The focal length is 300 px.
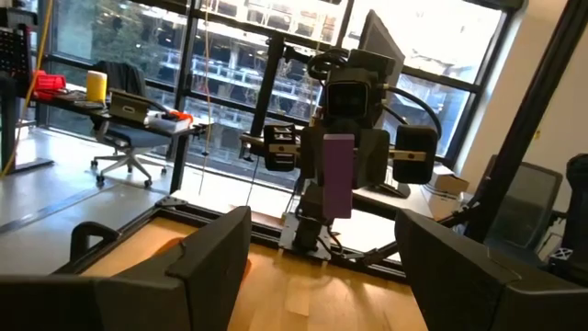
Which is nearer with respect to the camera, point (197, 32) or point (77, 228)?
point (77, 228)

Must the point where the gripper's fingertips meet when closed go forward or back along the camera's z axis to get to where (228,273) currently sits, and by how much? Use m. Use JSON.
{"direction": "back", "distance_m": 0.028}

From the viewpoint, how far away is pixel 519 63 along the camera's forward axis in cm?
285.5

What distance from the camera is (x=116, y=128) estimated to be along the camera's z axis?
9.096ft

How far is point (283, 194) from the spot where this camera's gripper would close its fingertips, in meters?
3.289

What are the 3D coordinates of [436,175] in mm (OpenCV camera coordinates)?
(1536, 74, 3245)

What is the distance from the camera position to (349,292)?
0.622 m

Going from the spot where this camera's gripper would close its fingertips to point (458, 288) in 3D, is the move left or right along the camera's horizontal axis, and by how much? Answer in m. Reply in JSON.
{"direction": "right", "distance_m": 0.028}

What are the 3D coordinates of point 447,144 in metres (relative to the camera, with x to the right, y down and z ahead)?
(1.788, -0.279, 3.497)

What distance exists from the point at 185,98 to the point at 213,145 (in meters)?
0.631

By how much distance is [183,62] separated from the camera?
333.8cm

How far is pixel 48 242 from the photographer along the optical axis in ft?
5.864

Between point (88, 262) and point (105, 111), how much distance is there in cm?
175.0

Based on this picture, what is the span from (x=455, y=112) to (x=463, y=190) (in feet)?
3.198

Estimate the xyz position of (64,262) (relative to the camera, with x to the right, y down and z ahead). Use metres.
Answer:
(-1.314, 0.533, 1.663)

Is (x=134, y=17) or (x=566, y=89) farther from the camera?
(x=134, y=17)

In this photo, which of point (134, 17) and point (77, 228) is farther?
point (134, 17)

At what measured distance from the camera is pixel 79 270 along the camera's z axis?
481mm

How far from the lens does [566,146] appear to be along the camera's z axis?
8.713 ft

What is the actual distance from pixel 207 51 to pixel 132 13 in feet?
2.986

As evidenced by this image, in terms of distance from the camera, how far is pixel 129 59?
11.088 feet

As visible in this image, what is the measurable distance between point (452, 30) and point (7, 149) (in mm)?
4258

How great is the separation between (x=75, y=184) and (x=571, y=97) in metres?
4.392

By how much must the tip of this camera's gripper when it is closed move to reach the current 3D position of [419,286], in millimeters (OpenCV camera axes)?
(26, 16, -22)

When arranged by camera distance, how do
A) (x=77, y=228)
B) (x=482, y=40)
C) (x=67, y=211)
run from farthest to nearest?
(x=482, y=40) → (x=67, y=211) → (x=77, y=228)

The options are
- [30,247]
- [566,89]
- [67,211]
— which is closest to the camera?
[30,247]

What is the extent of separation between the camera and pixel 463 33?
10.461 ft
